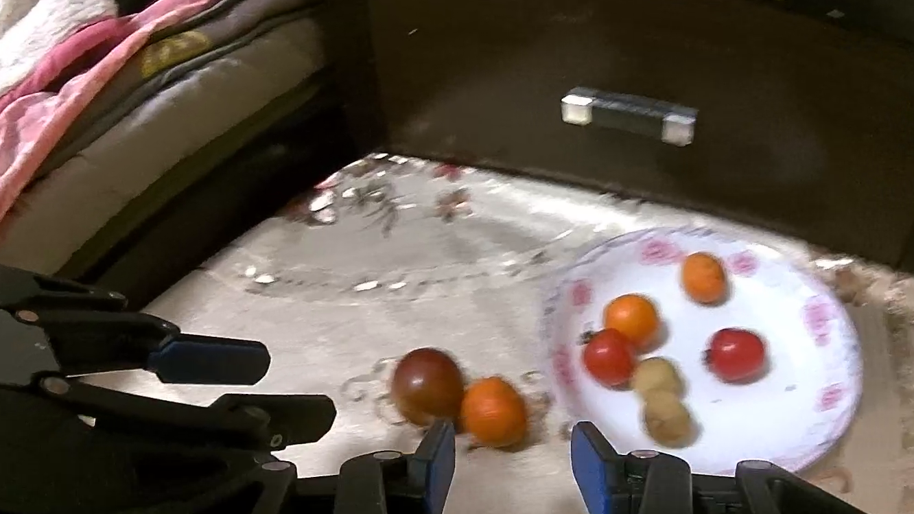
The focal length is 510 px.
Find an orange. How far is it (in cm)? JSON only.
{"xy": [494, 409], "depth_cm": 24.2}
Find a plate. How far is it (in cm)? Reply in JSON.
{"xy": [791, 415], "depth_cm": 24.0}
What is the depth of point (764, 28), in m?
0.249
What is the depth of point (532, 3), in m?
0.304
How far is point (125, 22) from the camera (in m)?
0.289
